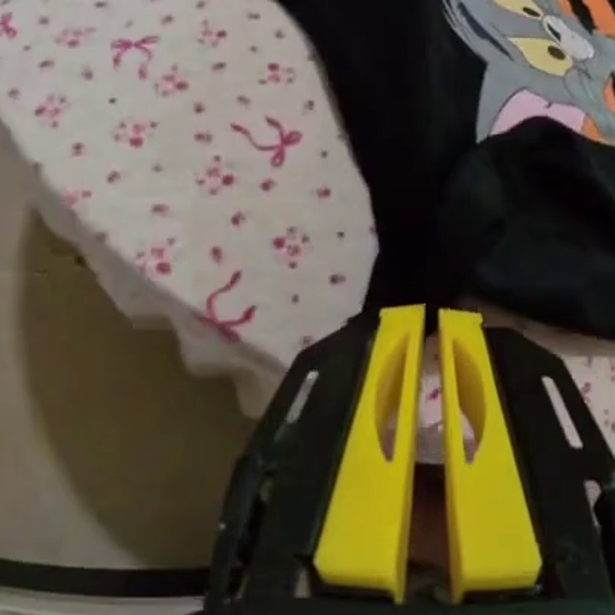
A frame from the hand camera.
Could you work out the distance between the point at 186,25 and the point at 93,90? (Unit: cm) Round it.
6

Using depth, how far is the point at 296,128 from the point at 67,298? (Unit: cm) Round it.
90

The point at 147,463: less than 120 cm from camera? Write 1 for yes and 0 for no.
1

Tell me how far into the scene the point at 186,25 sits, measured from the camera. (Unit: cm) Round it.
21

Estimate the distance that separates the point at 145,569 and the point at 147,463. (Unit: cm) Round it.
24

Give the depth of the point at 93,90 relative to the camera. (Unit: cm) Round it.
19

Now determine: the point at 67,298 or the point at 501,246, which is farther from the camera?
point at 67,298

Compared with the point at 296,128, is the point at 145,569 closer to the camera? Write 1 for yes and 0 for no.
0

